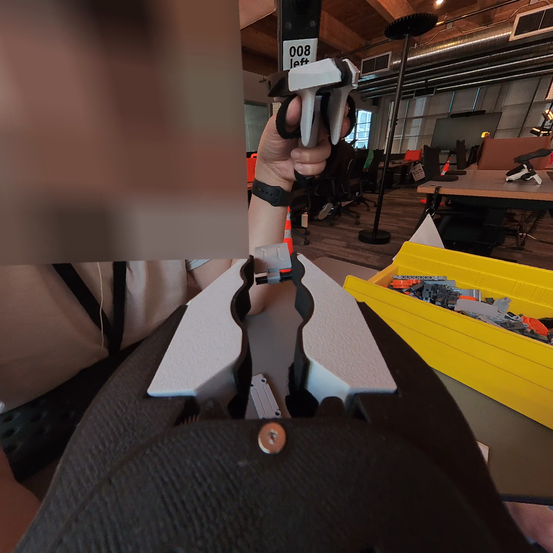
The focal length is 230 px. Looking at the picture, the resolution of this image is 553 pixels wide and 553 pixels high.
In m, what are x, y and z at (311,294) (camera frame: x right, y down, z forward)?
(0.015, 0.008, 0.099)

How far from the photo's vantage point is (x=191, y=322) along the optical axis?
0.085m

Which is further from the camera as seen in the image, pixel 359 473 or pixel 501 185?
pixel 501 185

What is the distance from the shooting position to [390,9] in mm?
3913

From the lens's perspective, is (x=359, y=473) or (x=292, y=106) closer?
(x=359, y=473)

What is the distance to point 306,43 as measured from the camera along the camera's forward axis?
0.255m

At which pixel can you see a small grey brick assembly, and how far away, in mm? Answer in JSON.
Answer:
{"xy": [273, 263], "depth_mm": 148}

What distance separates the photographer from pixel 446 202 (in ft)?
8.169

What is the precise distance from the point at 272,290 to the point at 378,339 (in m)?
0.447

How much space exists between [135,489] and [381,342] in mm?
72

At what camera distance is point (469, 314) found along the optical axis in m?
0.361

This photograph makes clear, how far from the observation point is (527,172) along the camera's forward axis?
1.240m

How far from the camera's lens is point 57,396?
28.0 cm

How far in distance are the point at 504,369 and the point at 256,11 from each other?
4233mm

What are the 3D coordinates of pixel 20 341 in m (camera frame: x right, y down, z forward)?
(-0.264, 0.067, 0.240)

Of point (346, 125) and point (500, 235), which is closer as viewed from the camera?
point (346, 125)

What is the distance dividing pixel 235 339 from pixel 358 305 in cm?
5.0

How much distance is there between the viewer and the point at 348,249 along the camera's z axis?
2627 mm
